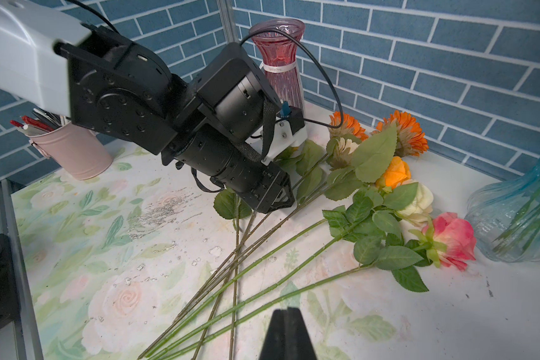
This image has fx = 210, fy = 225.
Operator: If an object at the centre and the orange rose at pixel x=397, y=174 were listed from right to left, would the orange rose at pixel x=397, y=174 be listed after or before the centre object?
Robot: Before
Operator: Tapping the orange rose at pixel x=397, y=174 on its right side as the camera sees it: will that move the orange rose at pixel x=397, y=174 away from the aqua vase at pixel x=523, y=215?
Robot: Yes
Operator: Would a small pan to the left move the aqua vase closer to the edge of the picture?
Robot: Yes
